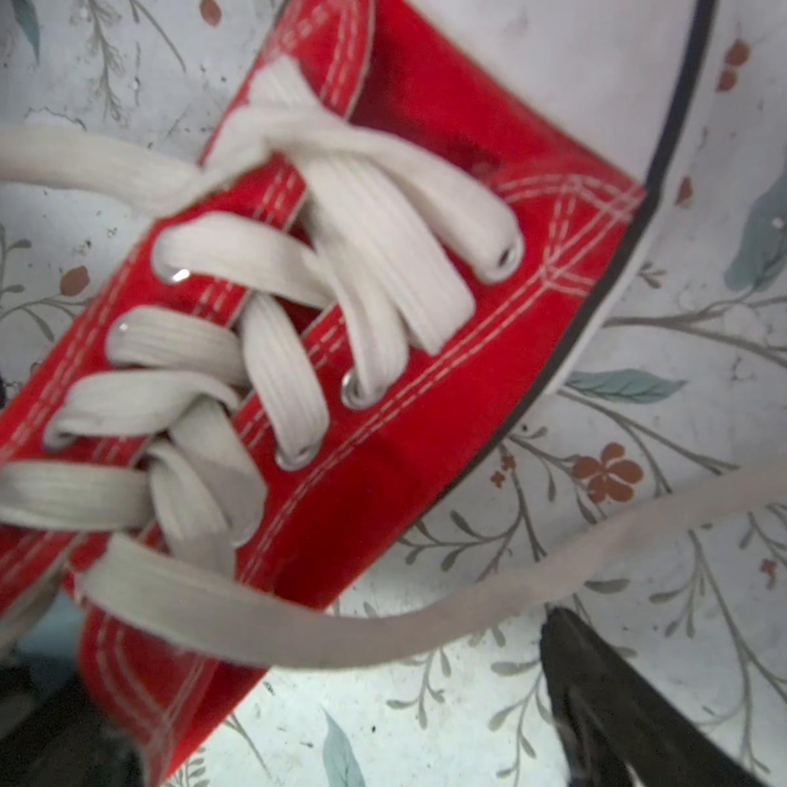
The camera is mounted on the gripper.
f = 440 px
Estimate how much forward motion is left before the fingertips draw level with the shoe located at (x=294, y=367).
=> Approximately 0.009 m.
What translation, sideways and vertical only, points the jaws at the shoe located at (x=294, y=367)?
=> Shift 0.012 m to the left and 0.056 m up.
